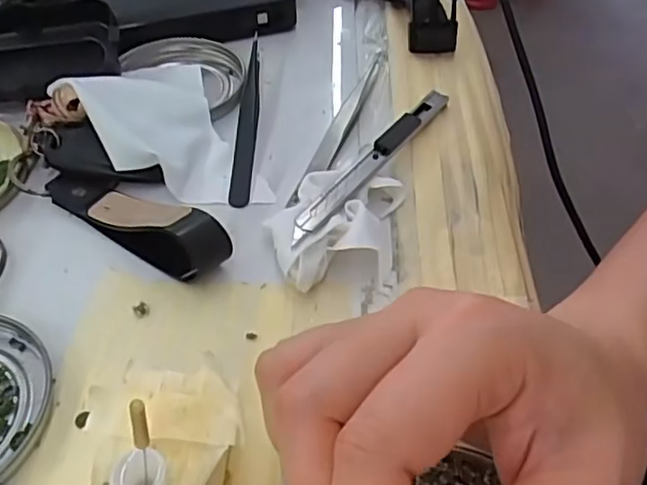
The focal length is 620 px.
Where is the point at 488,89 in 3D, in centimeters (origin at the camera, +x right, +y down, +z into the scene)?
(10.0, -9.3, 37.1)

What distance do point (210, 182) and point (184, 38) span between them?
124 mm

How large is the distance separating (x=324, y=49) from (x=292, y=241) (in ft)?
0.632

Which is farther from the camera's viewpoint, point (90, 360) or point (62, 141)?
point (62, 141)

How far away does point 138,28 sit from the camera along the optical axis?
0.375 metres

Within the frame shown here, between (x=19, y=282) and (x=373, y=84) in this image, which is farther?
(x=373, y=84)

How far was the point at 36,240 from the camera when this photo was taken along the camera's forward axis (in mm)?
290

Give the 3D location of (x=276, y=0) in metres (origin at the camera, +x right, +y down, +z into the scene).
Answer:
(-0.030, -0.155, 0.393)

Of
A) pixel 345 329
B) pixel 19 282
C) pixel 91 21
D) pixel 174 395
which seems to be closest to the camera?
pixel 345 329

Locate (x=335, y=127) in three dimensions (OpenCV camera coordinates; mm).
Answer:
(6, -62, 333)

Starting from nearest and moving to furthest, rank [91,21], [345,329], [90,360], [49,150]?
[345,329]
[90,360]
[49,150]
[91,21]

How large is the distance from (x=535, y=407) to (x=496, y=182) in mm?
178

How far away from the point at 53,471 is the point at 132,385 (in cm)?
4.6

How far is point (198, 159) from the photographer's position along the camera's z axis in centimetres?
32.0

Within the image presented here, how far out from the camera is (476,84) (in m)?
0.369

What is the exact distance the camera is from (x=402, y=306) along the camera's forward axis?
0.564 ft

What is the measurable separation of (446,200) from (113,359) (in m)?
0.165

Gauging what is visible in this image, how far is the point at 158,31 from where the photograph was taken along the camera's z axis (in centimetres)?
38.1

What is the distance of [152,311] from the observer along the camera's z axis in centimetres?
26.6

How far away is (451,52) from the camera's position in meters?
0.378

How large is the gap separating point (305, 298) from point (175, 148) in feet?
0.355

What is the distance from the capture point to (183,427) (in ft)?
0.650

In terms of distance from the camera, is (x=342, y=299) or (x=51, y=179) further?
(x=51, y=179)
